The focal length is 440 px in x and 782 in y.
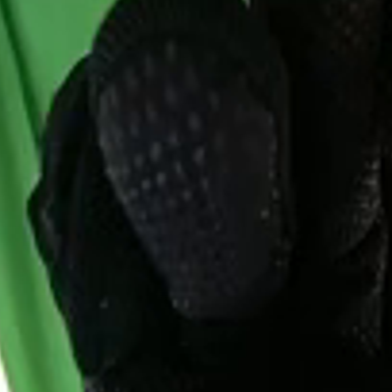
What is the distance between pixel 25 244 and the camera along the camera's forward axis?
1.433 m

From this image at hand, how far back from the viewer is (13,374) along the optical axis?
150.2 centimetres

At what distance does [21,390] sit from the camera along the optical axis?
59.79 inches

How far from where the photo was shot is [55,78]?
1343mm

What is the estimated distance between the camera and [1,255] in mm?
1428
